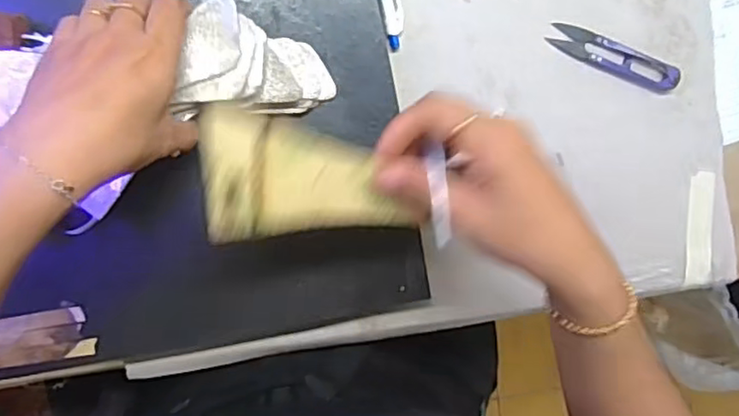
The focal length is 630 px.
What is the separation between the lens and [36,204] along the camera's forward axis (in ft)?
0.955

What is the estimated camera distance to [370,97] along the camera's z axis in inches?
16.68

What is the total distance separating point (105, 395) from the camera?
499 mm

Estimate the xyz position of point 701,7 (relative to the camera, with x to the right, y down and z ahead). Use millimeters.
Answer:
(251, -152, 462)

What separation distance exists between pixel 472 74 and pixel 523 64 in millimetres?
39

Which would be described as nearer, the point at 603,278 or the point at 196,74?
the point at 603,278

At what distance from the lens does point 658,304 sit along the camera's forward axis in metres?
0.665

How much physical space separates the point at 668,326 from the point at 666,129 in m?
0.273

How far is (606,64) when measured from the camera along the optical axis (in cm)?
45.9

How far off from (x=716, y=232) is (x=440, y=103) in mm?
287

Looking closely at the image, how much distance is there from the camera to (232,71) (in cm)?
37.4

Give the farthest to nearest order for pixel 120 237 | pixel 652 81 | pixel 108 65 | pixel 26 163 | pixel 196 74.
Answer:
pixel 652 81 > pixel 120 237 > pixel 196 74 > pixel 108 65 > pixel 26 163

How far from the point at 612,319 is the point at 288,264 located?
0.204 metres

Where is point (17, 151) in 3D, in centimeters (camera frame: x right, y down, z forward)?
(-16.2, -2.7, 28.7)

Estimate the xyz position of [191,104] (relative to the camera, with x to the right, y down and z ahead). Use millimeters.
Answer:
(-108, -64, 377)

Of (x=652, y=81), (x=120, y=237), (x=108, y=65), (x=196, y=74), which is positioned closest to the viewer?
(x=108, y=65)

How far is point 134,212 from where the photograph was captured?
0.411m

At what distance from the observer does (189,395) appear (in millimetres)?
463

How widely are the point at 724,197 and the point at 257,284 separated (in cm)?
35.3

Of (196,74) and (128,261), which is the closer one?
(196,74)

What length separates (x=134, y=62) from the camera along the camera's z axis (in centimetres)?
32.4

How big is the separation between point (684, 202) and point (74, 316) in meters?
0.438

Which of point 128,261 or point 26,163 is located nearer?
point 26,163
